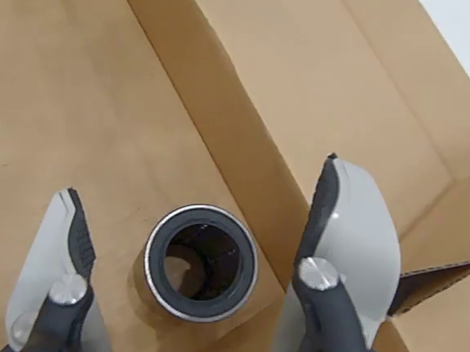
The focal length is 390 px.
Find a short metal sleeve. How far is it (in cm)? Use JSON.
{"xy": [201, 272], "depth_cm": 23.0}
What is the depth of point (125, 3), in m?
0.277
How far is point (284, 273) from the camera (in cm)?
24.3
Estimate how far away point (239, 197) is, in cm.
25.3
